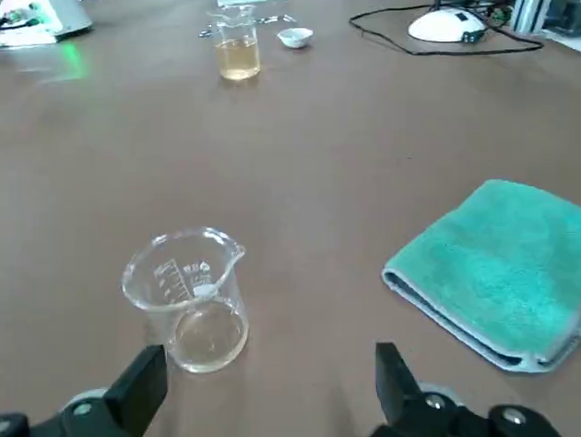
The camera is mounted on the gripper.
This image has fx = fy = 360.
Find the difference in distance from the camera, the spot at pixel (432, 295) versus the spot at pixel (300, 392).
3.1 cm

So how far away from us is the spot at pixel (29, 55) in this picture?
83.5 cm

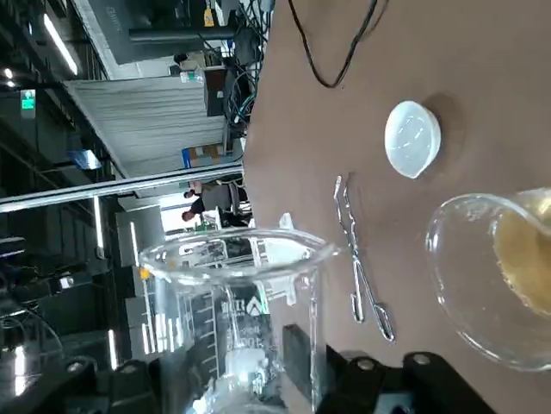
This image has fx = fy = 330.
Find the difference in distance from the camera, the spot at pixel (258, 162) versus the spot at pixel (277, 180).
18.4 cm

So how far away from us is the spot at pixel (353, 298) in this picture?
52.8 cm

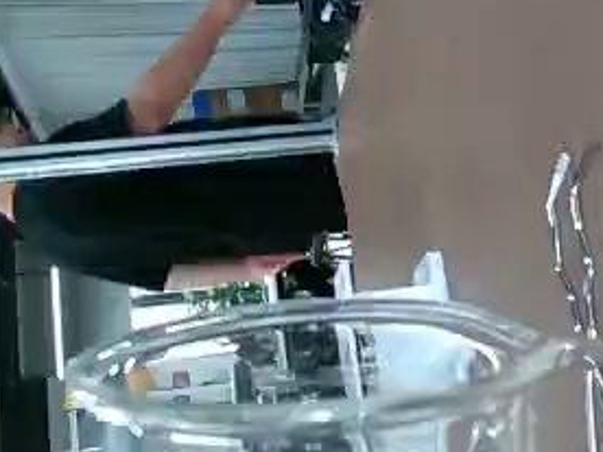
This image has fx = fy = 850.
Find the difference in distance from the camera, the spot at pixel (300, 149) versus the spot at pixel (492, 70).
78.6 cm

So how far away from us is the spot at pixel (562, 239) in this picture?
50.1 cm

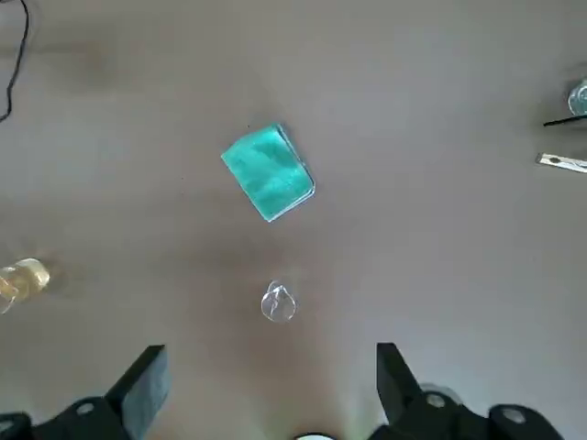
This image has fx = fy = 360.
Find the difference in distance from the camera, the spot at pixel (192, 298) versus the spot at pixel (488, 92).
11.1 cm

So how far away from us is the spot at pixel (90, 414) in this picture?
9.3 cm

